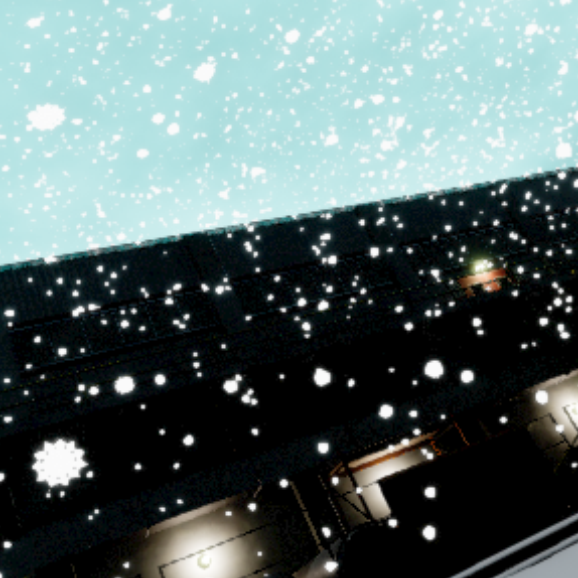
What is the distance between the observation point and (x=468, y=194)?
31.7 meters

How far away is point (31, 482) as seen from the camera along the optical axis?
60.8 ft

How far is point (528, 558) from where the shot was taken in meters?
9.11

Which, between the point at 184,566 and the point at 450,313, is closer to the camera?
the point at 184,566

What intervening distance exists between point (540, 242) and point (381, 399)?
41.9 ft

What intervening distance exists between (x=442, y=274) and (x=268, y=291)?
8.00 meters

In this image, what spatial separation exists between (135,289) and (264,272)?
5085mm

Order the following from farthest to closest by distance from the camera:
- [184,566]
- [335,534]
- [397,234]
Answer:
[397,234]
[335,534]
[184,566]

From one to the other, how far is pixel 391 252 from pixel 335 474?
10903 mm

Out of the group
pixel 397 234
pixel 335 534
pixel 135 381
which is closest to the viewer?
pixel 335 534

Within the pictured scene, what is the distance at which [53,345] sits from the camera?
2156 cm

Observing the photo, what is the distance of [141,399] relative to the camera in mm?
17722

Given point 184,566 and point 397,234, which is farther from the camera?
point 397,234

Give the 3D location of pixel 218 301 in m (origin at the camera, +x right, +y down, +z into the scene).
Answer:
(-2.63, 0.55, 23.96)

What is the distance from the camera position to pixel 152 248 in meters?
24.8

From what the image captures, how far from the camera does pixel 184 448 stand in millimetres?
20555

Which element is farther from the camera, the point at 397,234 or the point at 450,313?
the point at 397,234

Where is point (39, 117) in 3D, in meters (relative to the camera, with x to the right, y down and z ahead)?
(-1.17, -0.79, 3.07)

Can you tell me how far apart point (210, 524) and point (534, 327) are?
16.5m

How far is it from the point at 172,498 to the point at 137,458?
2.36 m

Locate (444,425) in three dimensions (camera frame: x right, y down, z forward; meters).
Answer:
(5.19, 4.68, 21.37)

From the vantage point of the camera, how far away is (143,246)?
24759 millimetres

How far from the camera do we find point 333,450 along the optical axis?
67.0 ft
